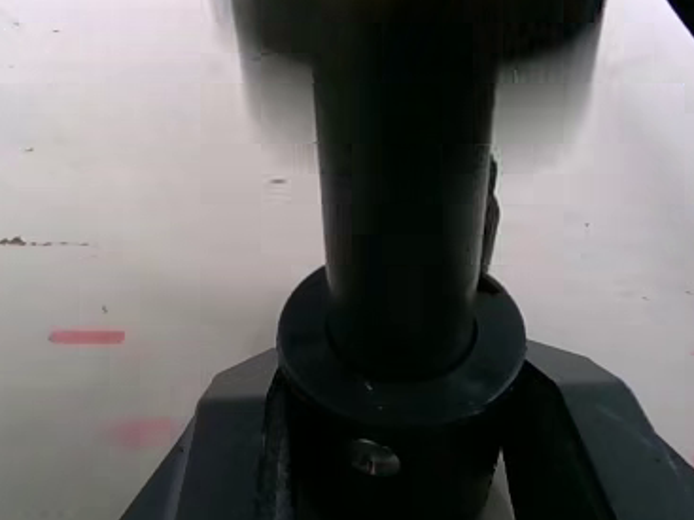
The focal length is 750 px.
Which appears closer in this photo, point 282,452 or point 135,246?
point 282,452

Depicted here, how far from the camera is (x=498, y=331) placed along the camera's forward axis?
81mm

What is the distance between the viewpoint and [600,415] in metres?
0.072

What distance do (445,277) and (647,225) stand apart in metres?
0.081

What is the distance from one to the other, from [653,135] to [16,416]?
5.29 inches

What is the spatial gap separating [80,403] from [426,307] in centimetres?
5.6

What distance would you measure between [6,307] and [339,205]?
7.1 centimetres

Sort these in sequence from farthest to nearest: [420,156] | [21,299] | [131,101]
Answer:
[131,101], [21,299], [420,156]

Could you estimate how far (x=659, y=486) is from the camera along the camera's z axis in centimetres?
6.4

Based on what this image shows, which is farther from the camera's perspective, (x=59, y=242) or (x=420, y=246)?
(x=59, y=242)

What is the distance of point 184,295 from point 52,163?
44 mm

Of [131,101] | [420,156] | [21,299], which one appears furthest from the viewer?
[131,101]

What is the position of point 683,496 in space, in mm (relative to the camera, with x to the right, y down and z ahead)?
(29, 20, 63)

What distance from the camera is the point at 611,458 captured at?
0.218 ft

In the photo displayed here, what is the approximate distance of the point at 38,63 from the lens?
0.163 m

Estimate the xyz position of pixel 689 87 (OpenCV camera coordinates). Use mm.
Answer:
(80, -40, 176)

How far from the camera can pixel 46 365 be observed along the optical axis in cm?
10.5

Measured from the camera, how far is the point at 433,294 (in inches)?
2.77

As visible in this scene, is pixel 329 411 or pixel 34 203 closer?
pixel 329 411

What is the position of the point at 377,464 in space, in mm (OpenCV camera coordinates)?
(3, 22, 77)

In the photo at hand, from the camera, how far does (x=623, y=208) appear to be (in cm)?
13.9

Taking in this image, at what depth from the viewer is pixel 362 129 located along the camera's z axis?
60 millimetres
